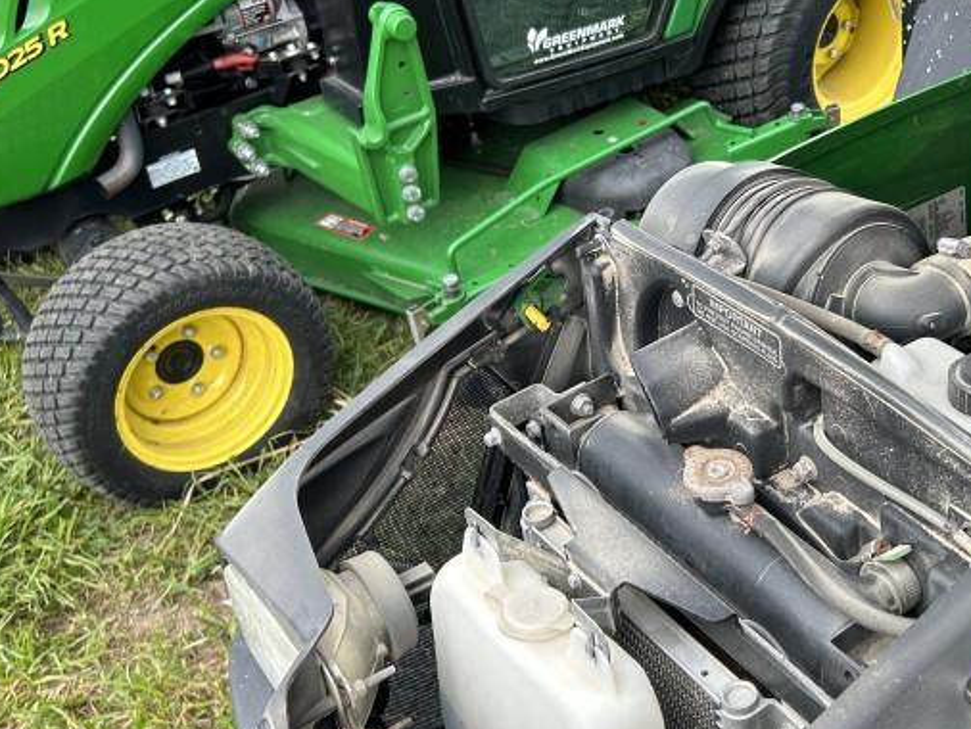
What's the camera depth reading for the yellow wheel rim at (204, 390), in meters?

about 3.2 meters

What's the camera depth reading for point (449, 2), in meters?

about 3.4 meters

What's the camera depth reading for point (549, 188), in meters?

about 3.4 meters

